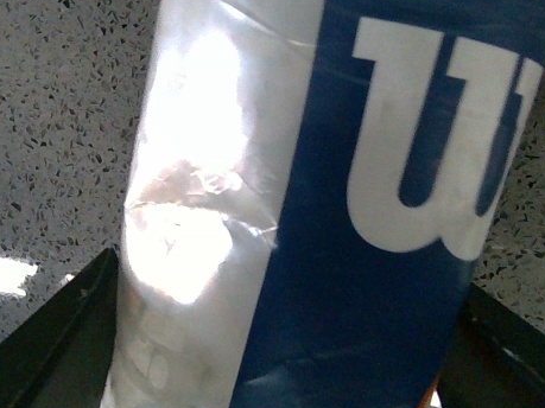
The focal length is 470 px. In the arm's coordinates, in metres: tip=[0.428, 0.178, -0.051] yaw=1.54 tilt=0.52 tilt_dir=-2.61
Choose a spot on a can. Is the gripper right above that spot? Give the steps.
Can: pixel (359, 18)
Where the gripper would land: (256, 265)
Gap right in the picture: about 0.019 m
Gap up in the picture: about 0.046 m
Picture right, in the arm's axes = (cos(yaw), sin(yaw)) = (cos(1.54), sin(1.54)) = (0.031, 1.000)
Picture up, in the arm's axes = (-sin(yaw), cos(yaw)) = (-1.000, 0.031)
Move = gap right * picture right + gap up * picture up = 0.019 * (0.031, 1.000) + 0.046 * (-1.000, 0.031) = (-0.045, 0.020) m
Goal = tip + move = (0.428, 0.178) + (-0.045, 0.020) = (0.383, 0.198) m
Distance to move = sqrt((-0.045)^2 + 0.020^2) = 0.049 m
Lined up (within 0.02 m)? 0.049 >= 0.02, so no
